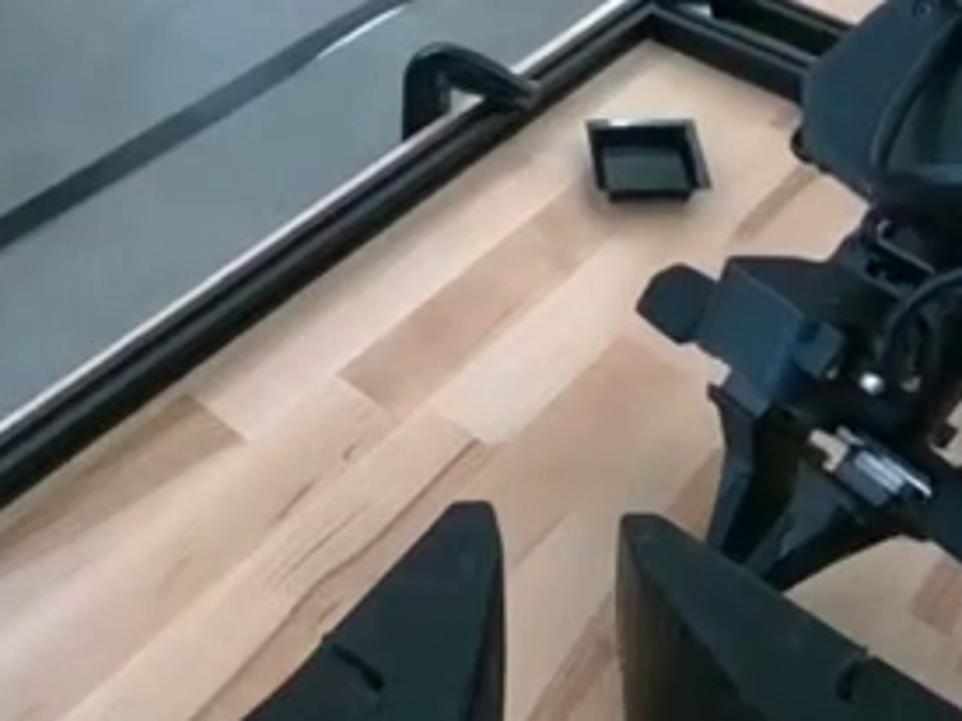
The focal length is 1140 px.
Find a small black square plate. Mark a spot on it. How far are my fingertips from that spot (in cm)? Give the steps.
Where the fingertips would meet: at (572, 558), depth ≈ 11.0 cm
Small black square plate: at (648, 162), depth ≈ 63.2 cm
Forward = object depth − fingertip depth = 63.2 − 11.0 = 52.2 cm
Right of the fingertips ≈ 9.1 cm
Down from the fingertips ≈ -12.9 cm
Distance = √(forward² + right² + down²) = √(52.2² + 9.1² + (-12.9)²) = 54.5 cm
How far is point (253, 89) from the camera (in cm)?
218.4
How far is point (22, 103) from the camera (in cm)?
214.8
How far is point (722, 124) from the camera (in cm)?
67.4
